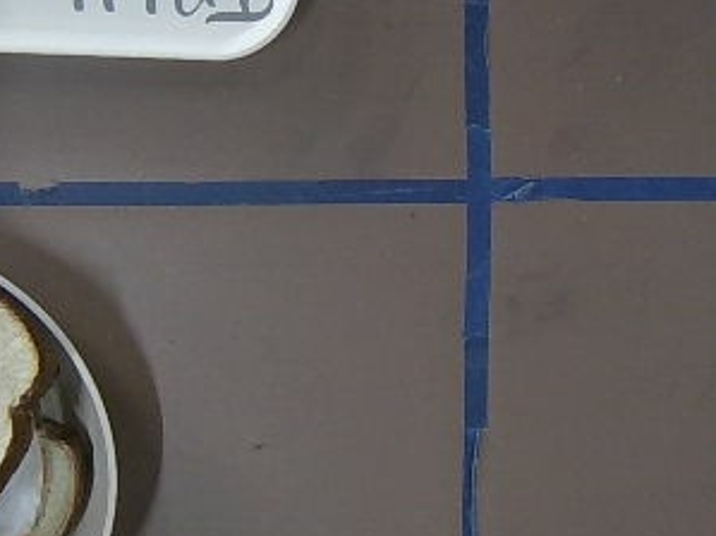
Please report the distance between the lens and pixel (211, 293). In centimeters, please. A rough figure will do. 47 centimeters.
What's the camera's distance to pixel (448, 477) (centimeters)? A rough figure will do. 47 centimeters.
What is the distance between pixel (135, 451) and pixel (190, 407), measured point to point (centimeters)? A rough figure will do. 3 centimeters.
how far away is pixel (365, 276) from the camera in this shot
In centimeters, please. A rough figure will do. 46 centimeters.
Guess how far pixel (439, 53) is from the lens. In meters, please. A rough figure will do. 0.45 meters.
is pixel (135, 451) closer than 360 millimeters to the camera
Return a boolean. False
